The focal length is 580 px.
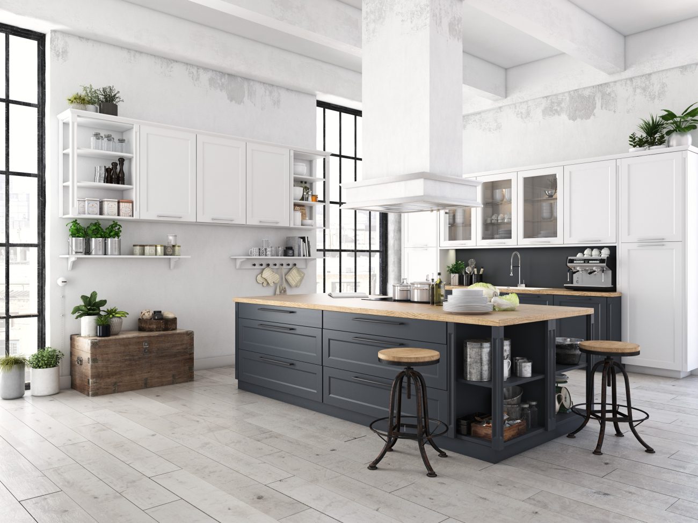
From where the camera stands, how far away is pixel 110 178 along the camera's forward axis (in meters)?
5.26

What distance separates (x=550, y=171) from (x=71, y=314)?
5279 millimetres

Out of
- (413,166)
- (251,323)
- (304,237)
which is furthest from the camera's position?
(304,237)

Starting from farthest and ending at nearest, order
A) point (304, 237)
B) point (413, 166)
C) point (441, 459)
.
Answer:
1. point (304, 237)
2. point (413, 166)
3. point (441, 459)

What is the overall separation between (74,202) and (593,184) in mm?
5204

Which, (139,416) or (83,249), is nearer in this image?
(139,416)

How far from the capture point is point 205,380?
559 centimetres

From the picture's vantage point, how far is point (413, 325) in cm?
365

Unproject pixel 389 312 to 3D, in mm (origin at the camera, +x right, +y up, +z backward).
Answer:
(263, -331, -3746)

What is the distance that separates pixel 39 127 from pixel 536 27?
470cm

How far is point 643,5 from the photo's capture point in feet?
18.8

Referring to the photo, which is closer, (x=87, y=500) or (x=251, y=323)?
(x=87, y=500)

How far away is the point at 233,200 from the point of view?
19.9 feet

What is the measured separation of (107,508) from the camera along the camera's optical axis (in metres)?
2.67

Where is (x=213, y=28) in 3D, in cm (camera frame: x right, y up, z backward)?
(-142, 244, -603)

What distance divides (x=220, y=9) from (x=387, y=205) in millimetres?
2278

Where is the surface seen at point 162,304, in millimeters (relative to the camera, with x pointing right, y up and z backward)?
(-1904, -445, -5902)

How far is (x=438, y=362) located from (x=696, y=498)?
1.42 m

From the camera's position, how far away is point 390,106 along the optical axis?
14.1 ft

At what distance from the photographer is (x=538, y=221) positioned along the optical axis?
6.80 m

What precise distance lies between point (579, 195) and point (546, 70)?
1811mm

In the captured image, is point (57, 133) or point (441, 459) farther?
point (57, 133)

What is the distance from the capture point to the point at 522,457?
133 inches
